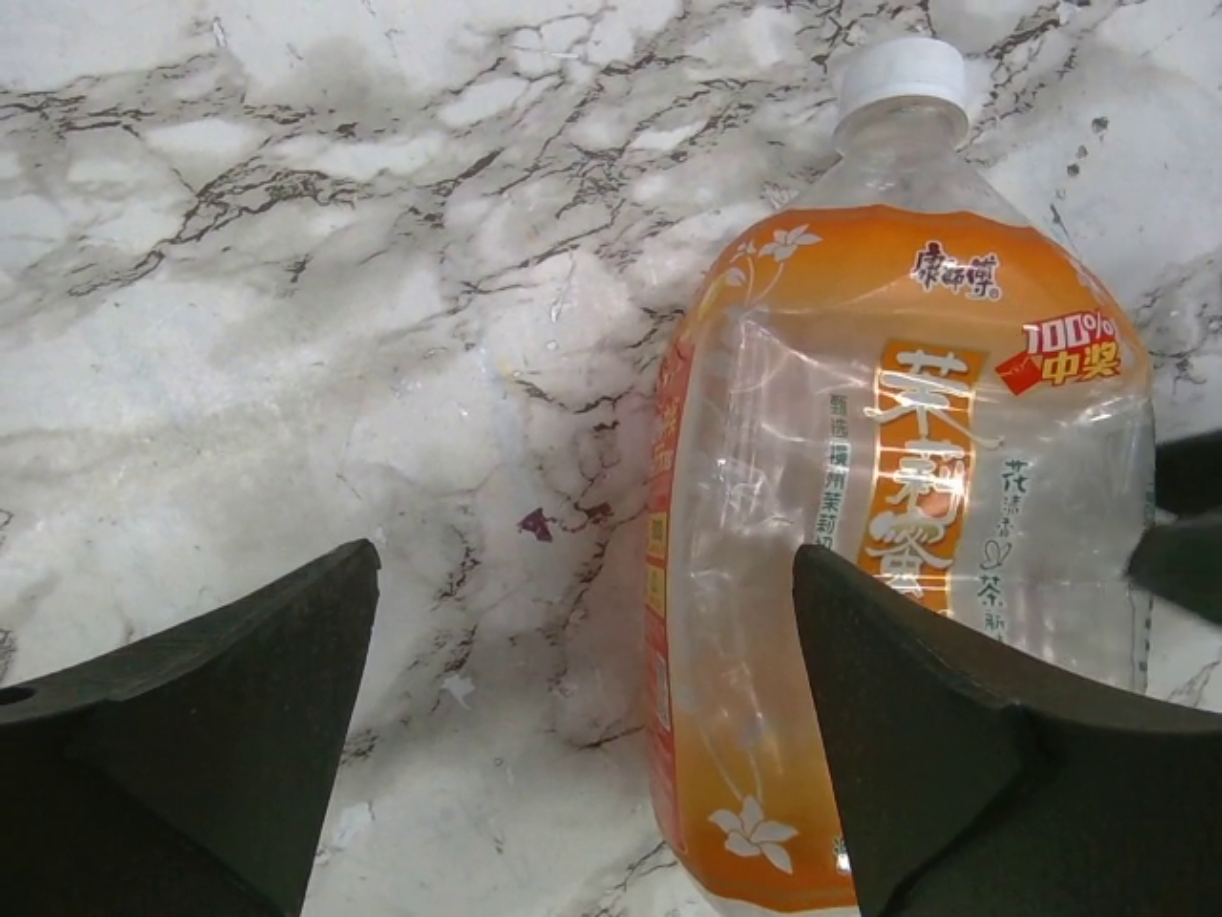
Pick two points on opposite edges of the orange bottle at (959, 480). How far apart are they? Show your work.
Physical size ≈ 10.7 cm
Opposite edges: (653, 473), (1149, 485)
Size in the image = √((1149 − 653)² + (485 − 473)²) = 496 px
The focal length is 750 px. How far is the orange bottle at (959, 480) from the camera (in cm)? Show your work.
Depth = focal length × physical size / size in the image = 750 × 10.7 / 496 = 16.2 cm
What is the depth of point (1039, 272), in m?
0.150
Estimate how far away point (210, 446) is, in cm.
17.5
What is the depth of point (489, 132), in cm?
19.0
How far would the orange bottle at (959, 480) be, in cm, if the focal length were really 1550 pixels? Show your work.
Depth = focal length × physical size / size in the image = 1550 × 10.7 / 496 = 33.4 cm
